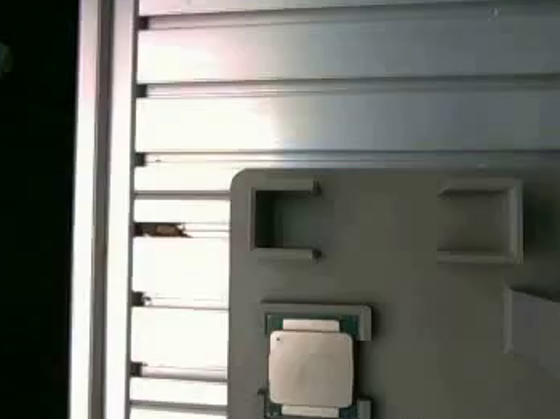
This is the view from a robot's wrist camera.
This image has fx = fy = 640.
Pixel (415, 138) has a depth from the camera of three hundred forty-three millimetres.
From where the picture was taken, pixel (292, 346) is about three hundred twenty-two millimetres away.
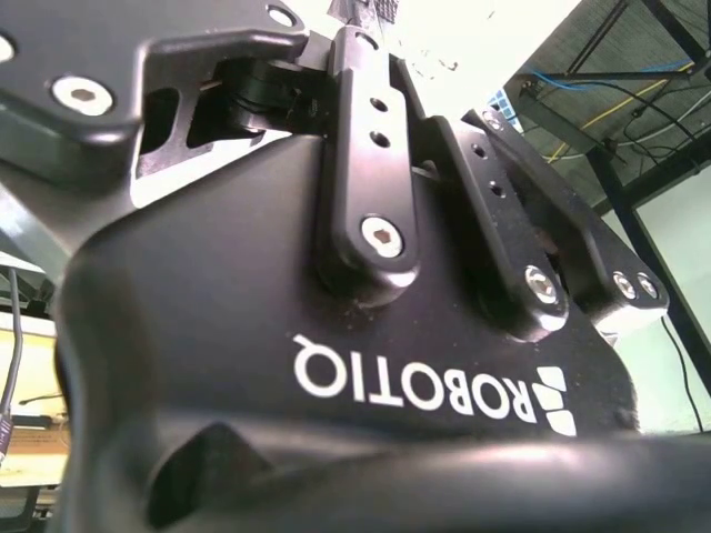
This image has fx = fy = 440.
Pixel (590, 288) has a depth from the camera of one hundred nine millimetres.
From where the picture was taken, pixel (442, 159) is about one hundred eleven millimetres away.
